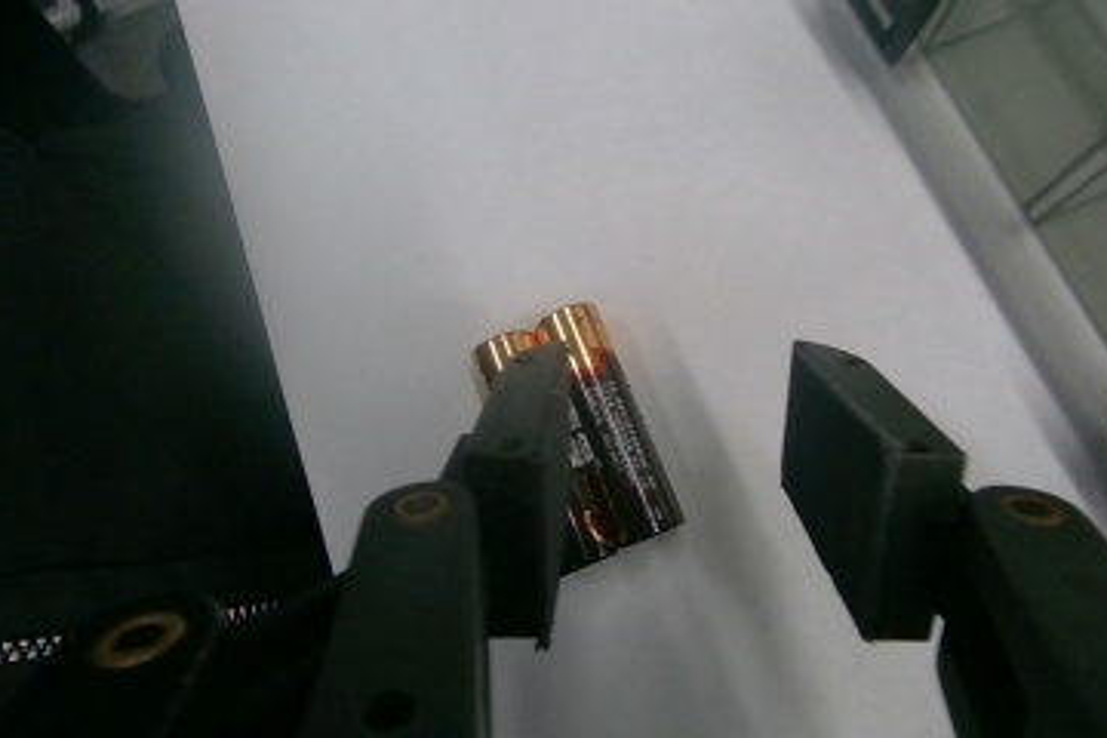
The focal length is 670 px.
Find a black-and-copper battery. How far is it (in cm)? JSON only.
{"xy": [610, 422], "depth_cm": 12.9}
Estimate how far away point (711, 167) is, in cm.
15.7
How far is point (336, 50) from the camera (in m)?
0.170
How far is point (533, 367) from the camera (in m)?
0.099
